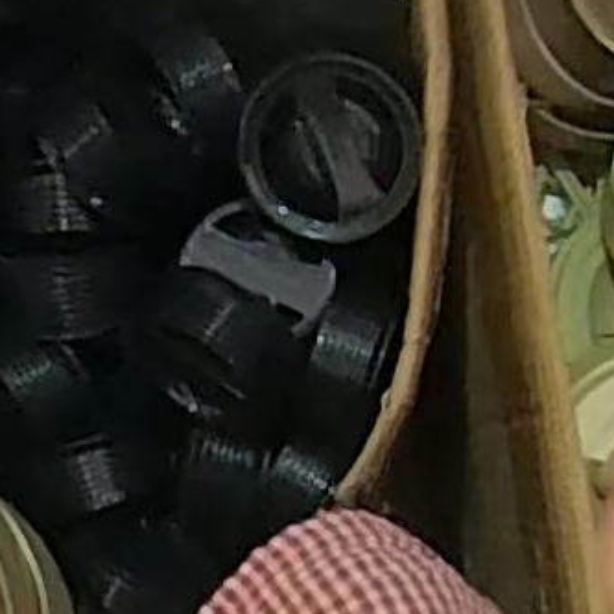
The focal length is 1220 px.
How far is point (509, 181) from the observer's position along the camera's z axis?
0.449 metres

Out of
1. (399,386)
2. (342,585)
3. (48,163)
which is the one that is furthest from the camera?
(48,163)

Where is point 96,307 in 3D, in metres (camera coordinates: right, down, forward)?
(-0.084, 0.000, 0.486)

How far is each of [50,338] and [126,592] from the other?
0.105m

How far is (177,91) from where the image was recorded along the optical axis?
480mm

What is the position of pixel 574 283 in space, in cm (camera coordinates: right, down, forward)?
(15.4, -1.4, 70.4)

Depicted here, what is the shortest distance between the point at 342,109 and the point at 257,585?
20.6cm

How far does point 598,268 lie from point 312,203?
282 mm

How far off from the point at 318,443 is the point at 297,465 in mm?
12

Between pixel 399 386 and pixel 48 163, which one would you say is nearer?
pixel 399 386

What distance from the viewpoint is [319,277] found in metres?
0.487

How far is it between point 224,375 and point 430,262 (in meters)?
0.101

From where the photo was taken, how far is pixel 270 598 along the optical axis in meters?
0.354

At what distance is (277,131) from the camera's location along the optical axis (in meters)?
0.487

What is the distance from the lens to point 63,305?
483 millimetres

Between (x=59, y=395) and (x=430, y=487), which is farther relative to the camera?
(x=430, y=487)

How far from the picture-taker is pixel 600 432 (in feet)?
2.147

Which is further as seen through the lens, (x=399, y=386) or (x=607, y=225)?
(x=607, y=225)

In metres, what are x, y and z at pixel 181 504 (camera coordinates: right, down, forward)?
(-0.050, 0.079, 0.485)

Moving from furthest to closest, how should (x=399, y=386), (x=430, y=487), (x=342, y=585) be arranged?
(x=430, y=487)
(x=399, y=386)
(x=342, y=585)

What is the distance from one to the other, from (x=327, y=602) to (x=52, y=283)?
0.655 feet

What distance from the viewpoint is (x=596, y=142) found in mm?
705

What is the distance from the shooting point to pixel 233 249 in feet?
1.596
